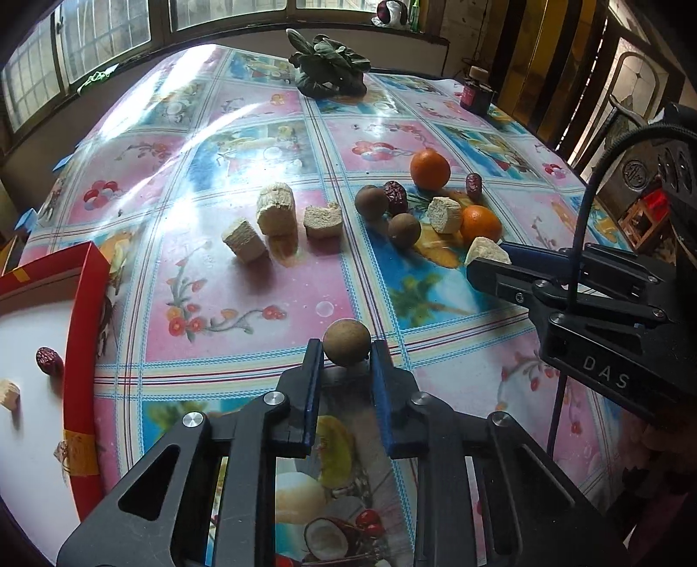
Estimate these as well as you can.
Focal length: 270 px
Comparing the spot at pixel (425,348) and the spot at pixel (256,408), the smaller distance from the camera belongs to the spot at pixel (256,408).
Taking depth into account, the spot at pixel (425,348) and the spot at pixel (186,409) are 13.2 cm apart.
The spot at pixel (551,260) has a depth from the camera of 12.3 cm.
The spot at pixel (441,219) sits 18.0 cm from the camera.
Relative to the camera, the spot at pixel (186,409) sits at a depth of 11.0 cm.
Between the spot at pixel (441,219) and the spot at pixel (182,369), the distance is 19.2 cm.
